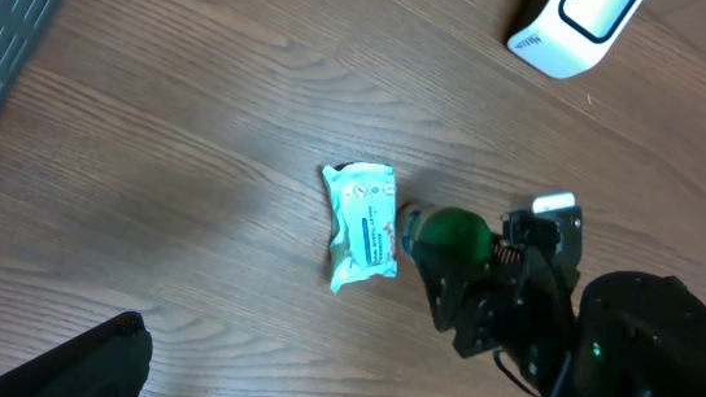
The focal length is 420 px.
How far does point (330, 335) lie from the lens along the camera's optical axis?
449 millimetres

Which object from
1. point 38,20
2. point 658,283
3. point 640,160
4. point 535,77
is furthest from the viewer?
point 640,160

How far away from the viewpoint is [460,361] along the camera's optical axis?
49.5 cm

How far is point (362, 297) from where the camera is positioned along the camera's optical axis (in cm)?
45.6

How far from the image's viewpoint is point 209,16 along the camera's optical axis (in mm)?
390

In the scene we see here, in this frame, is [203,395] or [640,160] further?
[640,160]

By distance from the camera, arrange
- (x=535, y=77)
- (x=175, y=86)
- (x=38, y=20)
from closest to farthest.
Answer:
(x=38, y=20)
(x=175, y=86)
(x=535, y=77)

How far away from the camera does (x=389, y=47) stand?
44.1 centimetres

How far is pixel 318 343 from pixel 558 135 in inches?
14.60

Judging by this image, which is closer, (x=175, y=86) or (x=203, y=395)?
(x=175, y=86)

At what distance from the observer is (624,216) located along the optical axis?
21.49 inches

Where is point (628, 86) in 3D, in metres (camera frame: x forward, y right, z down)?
(0.530, 0.352, -0.144)

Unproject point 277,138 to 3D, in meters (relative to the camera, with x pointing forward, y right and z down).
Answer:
(0.416, -0.075, -0.060)

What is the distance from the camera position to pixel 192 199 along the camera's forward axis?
1.313ft

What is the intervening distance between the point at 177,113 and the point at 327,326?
260mm

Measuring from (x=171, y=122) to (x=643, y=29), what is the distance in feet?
1.894

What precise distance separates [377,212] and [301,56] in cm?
17.2

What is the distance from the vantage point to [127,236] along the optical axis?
38.7 cm

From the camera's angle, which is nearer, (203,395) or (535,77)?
(203,395)

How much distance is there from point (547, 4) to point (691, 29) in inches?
10.62

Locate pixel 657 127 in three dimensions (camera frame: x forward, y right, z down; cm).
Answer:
(54.9, 40.2, -9.4)

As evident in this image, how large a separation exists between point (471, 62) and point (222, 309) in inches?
14.69

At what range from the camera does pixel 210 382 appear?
41.9cm
